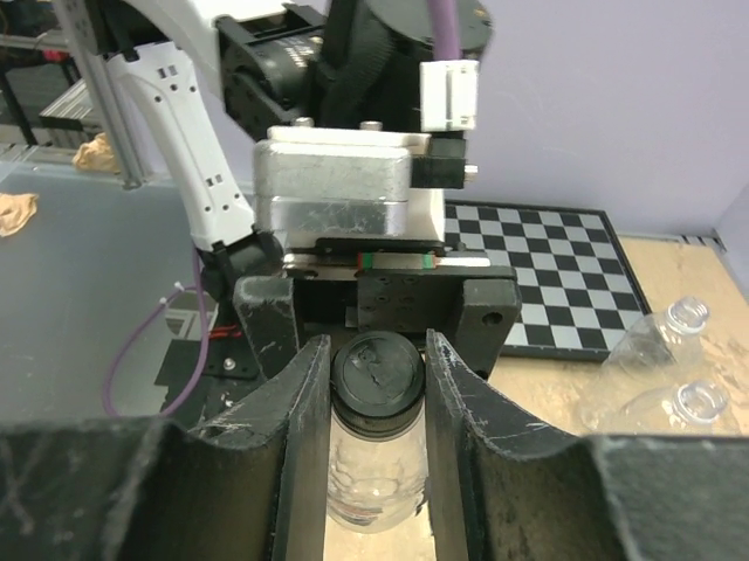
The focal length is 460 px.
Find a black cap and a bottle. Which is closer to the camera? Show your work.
Black cap: at (378, 379), depth ≈ 13.7 cm
Bottle: at (659, 353), depth ≈ 43.1 cm
Comparison: 13.7 < 43.1
Closer to the camera: black cap
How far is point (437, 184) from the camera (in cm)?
12.7
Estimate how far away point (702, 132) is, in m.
0.706
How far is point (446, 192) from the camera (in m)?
0.799
